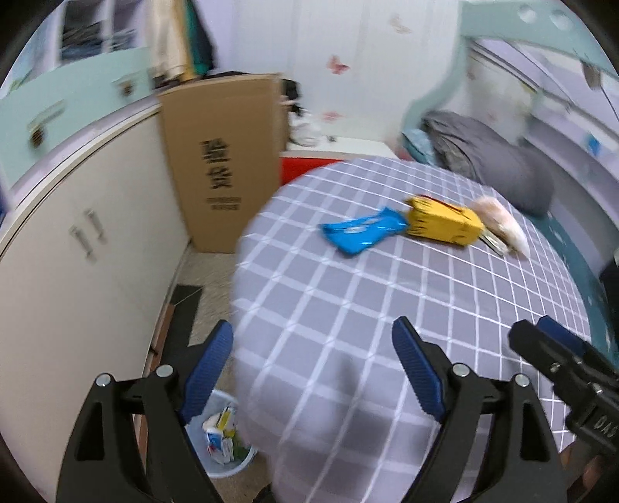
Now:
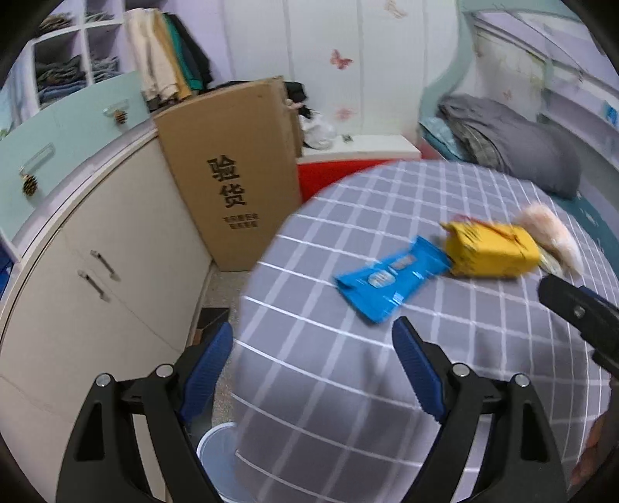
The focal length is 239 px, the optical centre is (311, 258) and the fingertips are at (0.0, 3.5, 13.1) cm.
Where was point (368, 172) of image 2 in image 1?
[349, 162]
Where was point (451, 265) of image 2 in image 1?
[408, 225]
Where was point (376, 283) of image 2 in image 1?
[351, 232]
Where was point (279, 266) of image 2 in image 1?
[277, 214]
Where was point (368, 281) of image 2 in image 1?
[345, 230]
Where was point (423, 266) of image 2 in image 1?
[387, 223]
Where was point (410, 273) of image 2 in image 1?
[377, 227]
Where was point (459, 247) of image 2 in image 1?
[414, 211]
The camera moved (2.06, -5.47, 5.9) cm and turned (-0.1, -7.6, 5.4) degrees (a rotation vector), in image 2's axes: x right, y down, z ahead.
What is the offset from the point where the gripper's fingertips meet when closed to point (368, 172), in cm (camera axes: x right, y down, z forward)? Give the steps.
In image 1: (349, 162)
Lens distortion: too large to triangulate
Depth by eye: about 32.2 cm
Right of the camera: about 8.2 cm
Down from the camera: about -12.4 cm
From the fingertips = (right, down, depth) - fingertips = (8.2, -12.4, 32.2) - (0.0, 3.5, 13.1) = (8.2, -15.9, 19.1) cm
Is that point where the fingertips would close? no
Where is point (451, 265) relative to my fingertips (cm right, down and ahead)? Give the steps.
In image 1: (408, 225)
Lens distortion: too large to triangulate
Depth by eye: about 17.8 cm
Right of the camera: about 11.9 cm
Down from the camera: about 0.6 cm
From the fingertips = (right, down, depth) - fingertips = (11.9, 0.6, 17.8) - (0.0, 3.5, 13.1) = (11.9, -2.9, 4.7) cm
Is that point where the fingertips would close? no
